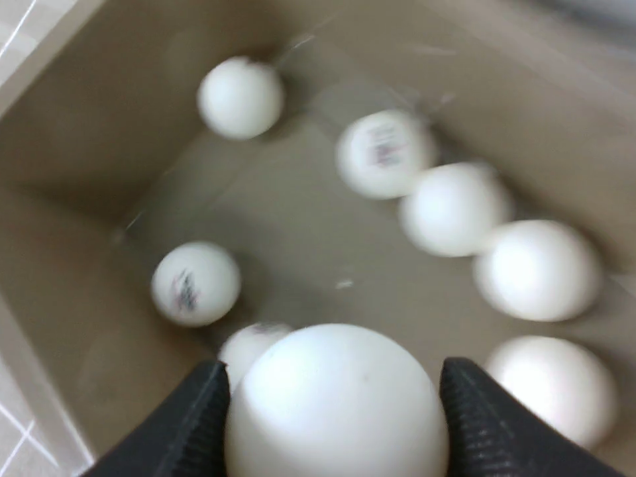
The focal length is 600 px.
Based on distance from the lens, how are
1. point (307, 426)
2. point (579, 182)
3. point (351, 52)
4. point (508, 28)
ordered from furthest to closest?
1. point (351, 52)
2. point (579, 182)
3. point (508, 28)
4. point (307, 426)

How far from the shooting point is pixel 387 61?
0.977ft

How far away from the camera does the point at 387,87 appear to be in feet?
0.998

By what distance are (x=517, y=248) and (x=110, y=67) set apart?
0.192 meters

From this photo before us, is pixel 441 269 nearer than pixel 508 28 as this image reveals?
No

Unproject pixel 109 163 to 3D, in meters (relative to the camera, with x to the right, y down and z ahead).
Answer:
(-0.105, -0.038, 0.304)

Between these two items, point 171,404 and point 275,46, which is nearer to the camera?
point 171,404

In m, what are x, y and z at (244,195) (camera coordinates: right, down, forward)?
(-0.039, -0.023, 0.321)

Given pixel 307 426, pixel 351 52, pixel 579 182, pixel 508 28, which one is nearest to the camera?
pixel 307 426

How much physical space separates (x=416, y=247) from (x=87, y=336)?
0.148 m

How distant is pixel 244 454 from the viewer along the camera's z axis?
9.3cm

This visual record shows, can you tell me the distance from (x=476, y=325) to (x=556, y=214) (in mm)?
59

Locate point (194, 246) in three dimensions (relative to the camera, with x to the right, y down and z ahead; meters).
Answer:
(-0.062, 0.004, 0.300)

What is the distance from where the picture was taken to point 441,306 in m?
0.267

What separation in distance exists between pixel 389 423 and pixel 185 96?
247 mm

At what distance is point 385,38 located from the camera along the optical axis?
0.941ft

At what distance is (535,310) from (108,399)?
0.165m

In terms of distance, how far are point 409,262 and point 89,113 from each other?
0.537ft

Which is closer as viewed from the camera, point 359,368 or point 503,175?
point 359,368

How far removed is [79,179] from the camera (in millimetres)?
300

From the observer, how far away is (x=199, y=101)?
1.014ft

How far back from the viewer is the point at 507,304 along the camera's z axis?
241mm

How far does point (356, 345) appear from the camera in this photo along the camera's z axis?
0.099m
